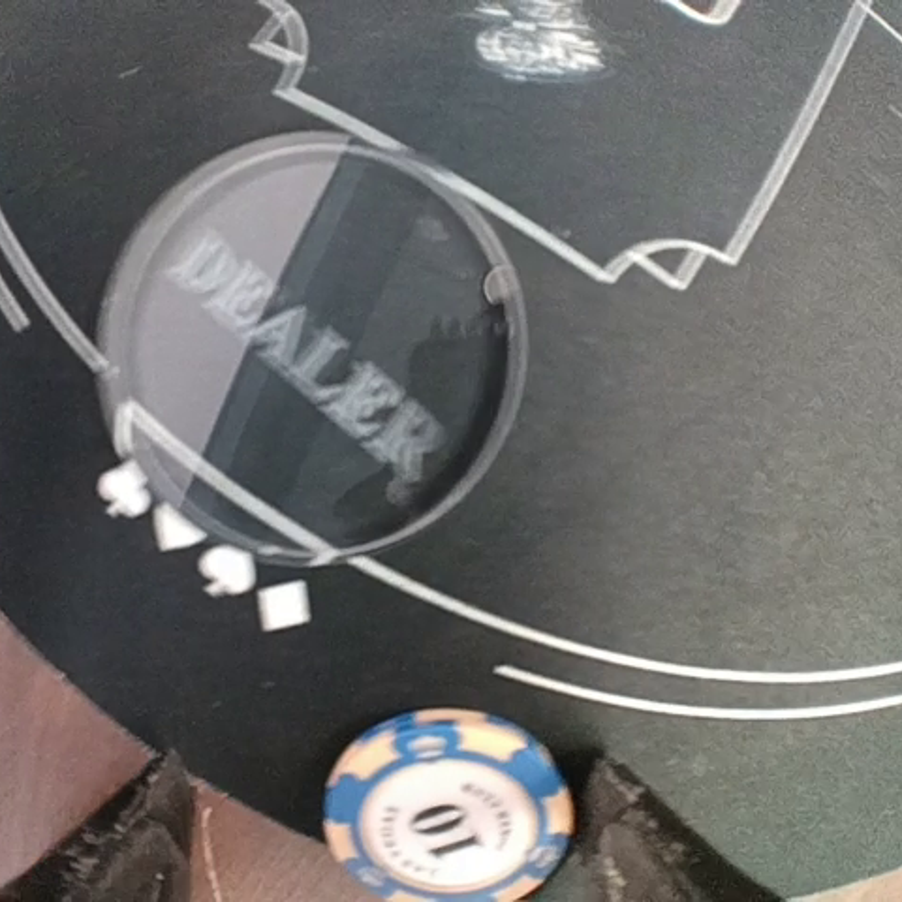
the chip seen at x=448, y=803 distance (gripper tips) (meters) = 0.01
